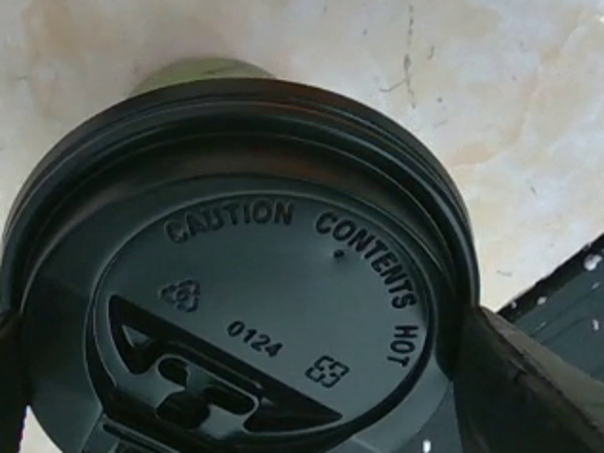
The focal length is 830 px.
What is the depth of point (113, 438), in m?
0.152
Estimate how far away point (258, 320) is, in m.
0.143
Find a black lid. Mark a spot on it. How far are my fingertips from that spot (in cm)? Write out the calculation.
Where the fingertips would meet: at (244, 328), depth ≈ 14.9 cm
Black lid: at (239, 269), depth ≈ 13.7 cm
Ahead = object depth - fingertip depth = 13.7 - 14.9 = -1.2 cm
Right of the fingertips ≈ -0.1 cm
Down from the fingertips ≈ -1.1 cm
Straight-line distance = √(ahead² + right² + down²) = √((-1.2)² + (-0.1)² + (-1.1)²) = 1.6 cm
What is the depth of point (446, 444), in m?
0.319
